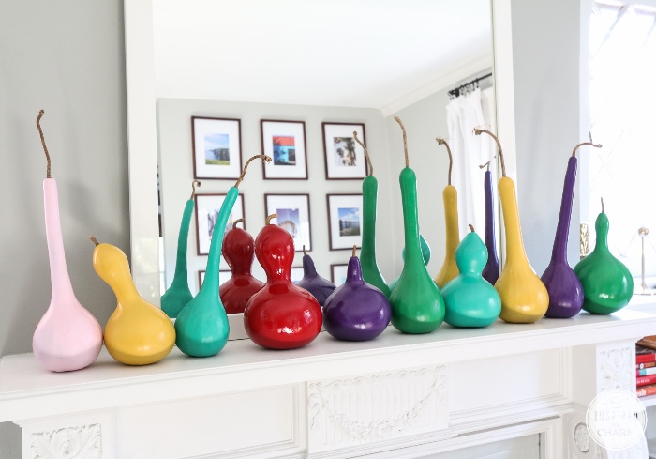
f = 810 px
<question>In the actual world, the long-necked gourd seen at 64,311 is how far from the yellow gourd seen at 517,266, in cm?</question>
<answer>80.4 cm</answer>
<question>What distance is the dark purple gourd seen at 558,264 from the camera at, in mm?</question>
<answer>Estimated at 1547 mm.</answer>
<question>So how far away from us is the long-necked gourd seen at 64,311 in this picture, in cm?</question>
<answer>Looks like 123.2 cm.</answer>
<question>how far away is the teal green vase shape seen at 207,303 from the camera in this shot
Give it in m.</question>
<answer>Somewhere near 1.295 m.</answer>
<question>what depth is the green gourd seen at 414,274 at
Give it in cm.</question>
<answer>Looks like 142.9 cm.</answer>
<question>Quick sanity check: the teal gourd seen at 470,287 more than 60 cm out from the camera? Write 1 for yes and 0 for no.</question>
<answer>1</answer>
